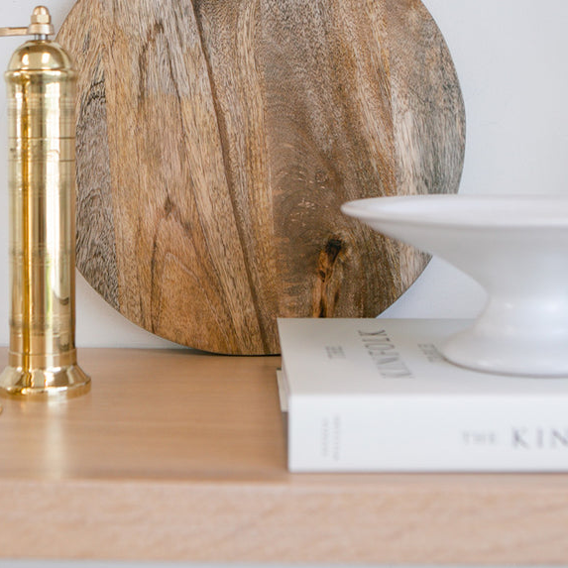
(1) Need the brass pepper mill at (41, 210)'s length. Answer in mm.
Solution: 215 mm.
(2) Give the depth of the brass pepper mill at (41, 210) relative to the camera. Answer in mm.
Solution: 747 mm.
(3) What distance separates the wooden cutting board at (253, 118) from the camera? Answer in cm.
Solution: 84.7 cm.
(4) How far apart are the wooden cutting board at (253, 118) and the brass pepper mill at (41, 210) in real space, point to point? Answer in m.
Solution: 0.164 m.
